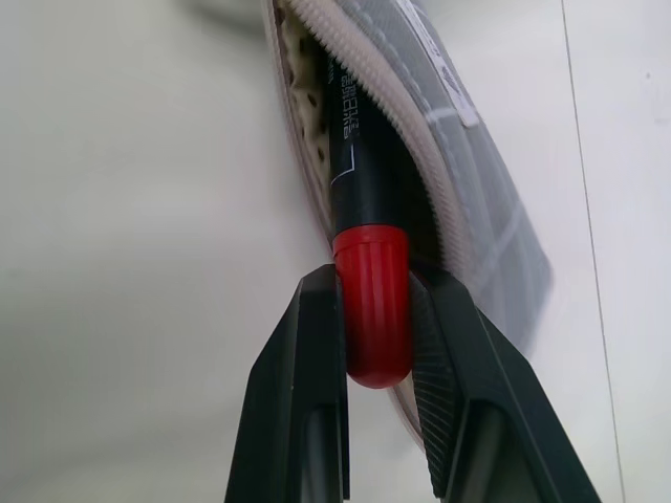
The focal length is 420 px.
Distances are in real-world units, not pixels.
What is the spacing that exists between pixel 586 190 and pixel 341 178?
0.238 meters

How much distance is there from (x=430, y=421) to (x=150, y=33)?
0.485 ft

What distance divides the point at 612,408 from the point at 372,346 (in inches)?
10.27

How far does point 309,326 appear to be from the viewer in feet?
0.228

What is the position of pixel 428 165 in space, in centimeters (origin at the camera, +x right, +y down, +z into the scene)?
(2.1, -1.8, 8.7)

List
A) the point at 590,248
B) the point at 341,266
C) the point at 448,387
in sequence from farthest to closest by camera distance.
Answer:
the point at 590,248, the point at 341,266, the point at 448,387

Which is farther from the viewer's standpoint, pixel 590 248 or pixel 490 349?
pixel 590 248

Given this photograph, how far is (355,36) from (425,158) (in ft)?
0.092

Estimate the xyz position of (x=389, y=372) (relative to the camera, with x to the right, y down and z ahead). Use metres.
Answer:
(0.012, 0.024, 0.081)

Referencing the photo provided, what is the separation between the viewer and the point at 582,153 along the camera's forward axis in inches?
10.55

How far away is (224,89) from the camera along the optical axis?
147 mm

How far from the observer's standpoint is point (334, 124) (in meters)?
0.101

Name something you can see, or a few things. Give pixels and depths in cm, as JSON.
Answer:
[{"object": "red marker", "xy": [367, 262], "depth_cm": 8.6}]

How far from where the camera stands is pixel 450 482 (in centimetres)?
6.6

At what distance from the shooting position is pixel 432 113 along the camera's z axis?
0.085 metres

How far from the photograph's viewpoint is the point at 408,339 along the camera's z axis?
83mm

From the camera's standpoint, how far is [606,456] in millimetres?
253

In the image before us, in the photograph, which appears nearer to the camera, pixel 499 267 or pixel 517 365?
pixel 517 365
